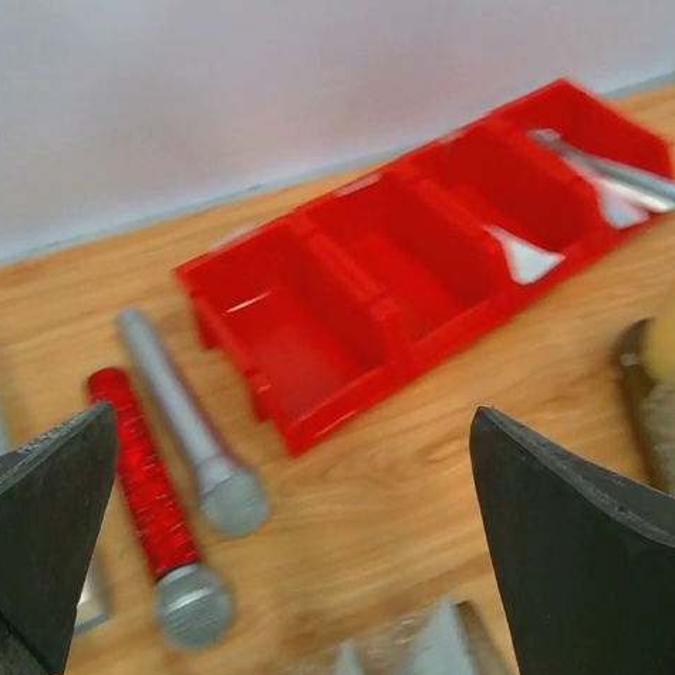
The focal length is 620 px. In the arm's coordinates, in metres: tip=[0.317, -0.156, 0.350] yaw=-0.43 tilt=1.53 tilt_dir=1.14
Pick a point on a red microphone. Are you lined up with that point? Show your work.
Red microphone: at (193, 597)
Going straight down, the gripper lands at: (305, 666)
Error right in the image ≈ -0.072 m
Error up in the image ≈ 0.032 m
Image right, in the arm's axes = (cos(yaw), sin(yaw)) = (cos(-0.43), sin(-0.43)) = (0.909, -0.417)
Image up, in the arm's axes = (-sin(yaw), cos(yaw)) = (0.417, 0.909)
Move = error right × image right + error up × image up = -0.072 × (0.909, -0.417) + 0.032 × (0.417, 0.909) = (-0.052, 0.059) m
New position = tip + move = (0.317, -0.156) + (-0.052, 0.059) = (0.265, -0.097) m
Distance to move = √((-0.052)² + 0.059²) = 0.079 m
Lined up (within 0.02 m)? 0.079 ≥ 0.02, so no
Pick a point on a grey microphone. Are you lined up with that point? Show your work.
Grey microphone: at (228, 486)
Going straight down, the gripper lands at: (305, 666)
Error right in the image ≈ -0.055 m
Error up in the image ≈ 0.109 m
Image right, in the arm's axes = (cos(yaw), sin(yaw)) = (cos(-0.43), sin(-0.43)) = (0.909, -0.417)
Image up, in the arm's axes = (-sin(yaw), cos(yaw)) = (0.417, 0.909)
Move = error right × image right + error up × image up = -0.055 × (0.909, -0.417) + 0.109 × (0.417, 0.909) = (-0.005, 0.122) m
New position = tip + move = (0.317, -0.156) + (-0.005, 0.122) = (0.312, -0.034) m
Distance to move = √((-0.005)² + 0.122²) = 0.122 m
Lined up (within 0.02 m)? 0.122 ≥ 0.02, so no
